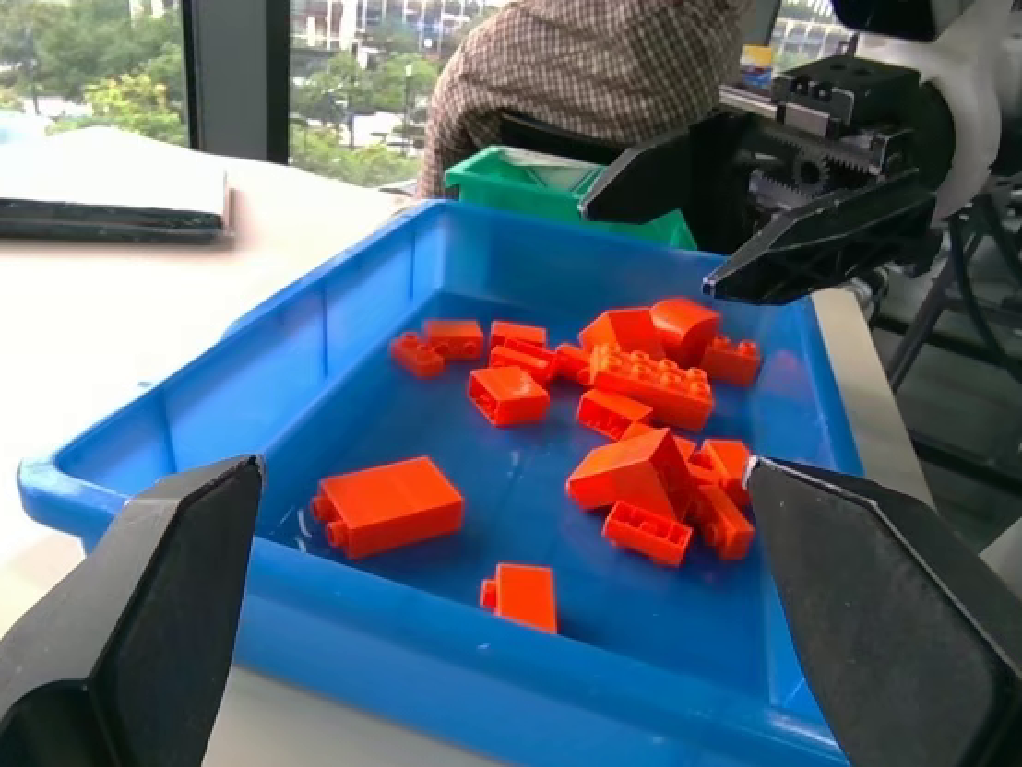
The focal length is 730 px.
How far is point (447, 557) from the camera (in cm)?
24.7
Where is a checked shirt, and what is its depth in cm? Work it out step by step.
Position in the image: (594, 65)
Edges: (428, 110), (743, 36)
Size in pixels = √((743 - 428)² + (110 - 36)²) = 324 px
Physical size ≈ 35.8 cm
Depth = focal length · physical size / size in pixels = 730 · 35.8 / 324 = 80.7 cm
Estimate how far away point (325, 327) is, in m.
0.32
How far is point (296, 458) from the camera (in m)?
0.28
